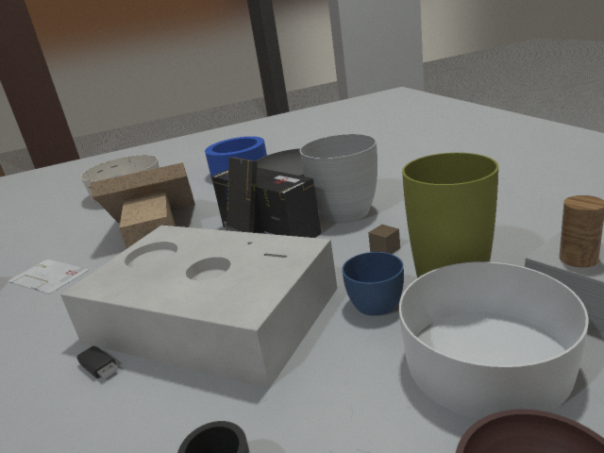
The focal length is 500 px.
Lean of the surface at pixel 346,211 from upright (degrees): 20
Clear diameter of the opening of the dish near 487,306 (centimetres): 11.8
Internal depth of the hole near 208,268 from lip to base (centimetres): 1.2
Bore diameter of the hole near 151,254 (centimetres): 5.1
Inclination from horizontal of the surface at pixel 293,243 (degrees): 0
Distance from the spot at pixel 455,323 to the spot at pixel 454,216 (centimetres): 8.8
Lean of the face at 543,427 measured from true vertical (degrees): 31
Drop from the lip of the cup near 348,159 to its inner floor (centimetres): 8.7
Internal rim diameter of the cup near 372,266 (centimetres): 5.0
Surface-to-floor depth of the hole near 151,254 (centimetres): 0.8
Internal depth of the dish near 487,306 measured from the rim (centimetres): 4.6
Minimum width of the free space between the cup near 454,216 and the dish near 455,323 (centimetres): 0.9
